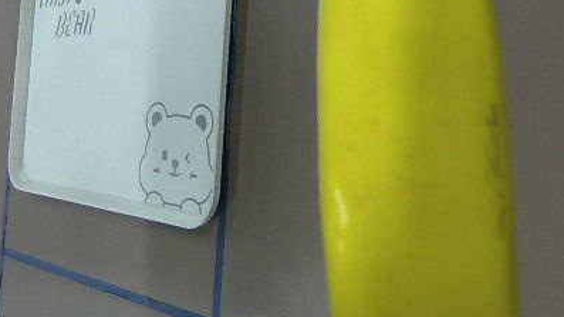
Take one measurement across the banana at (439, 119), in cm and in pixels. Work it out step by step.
Actual size ≈ 3.9 cm
Edges: (320, 123), (505, 117)
Size in pixels = sqrt((505 - 320)^2 + (123 - 117)^2) = 185 px
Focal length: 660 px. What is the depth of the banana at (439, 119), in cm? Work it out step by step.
Depth = focal length * actual size / size in pixels = 660 * 3.9 / 185 = 13.9 cm
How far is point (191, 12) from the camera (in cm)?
62.3
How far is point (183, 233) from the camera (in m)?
0.605
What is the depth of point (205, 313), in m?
0.579
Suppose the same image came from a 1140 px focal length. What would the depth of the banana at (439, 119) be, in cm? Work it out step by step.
Depth = focal length * actual size / size in pixels = 1140 * 3.9 / 185 = 24.0 cm
